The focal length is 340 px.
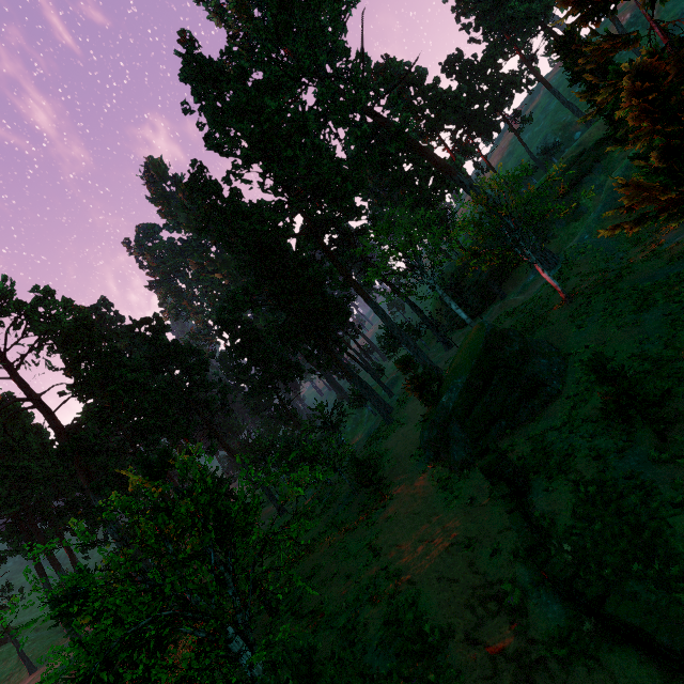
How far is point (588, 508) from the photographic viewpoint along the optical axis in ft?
36.9

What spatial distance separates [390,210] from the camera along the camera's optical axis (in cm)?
3600

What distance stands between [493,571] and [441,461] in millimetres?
9058

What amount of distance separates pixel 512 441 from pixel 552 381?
4060mm

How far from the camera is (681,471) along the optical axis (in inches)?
395

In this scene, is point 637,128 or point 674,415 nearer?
point 674,415

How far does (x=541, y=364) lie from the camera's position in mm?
19062

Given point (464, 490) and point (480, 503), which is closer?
point (480, 503)

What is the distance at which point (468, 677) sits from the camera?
9.51 metres

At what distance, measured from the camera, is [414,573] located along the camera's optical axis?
1478cm

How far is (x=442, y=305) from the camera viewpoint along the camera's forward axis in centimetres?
5369

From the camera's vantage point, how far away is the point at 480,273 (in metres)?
45.8

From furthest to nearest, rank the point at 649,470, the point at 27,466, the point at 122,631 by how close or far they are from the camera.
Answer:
the point at 27,466
the point at 649,470
the point at 122,631

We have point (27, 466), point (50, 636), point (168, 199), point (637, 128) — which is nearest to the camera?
point (637, 128)

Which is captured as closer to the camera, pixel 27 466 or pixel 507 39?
pixel 27 466

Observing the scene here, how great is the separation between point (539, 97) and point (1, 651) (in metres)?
147

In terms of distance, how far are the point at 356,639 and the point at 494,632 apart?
595 centimetres

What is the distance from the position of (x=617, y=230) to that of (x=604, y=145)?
126ft

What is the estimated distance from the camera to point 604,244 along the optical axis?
98.7ft

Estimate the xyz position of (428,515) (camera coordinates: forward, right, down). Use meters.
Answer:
(17.89, 4.50, 9.09)

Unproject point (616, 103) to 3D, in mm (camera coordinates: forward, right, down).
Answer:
(13055, 10464, -9118)

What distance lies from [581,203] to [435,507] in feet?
133

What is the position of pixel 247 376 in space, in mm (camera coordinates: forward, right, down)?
(65625, -18149, 6665)
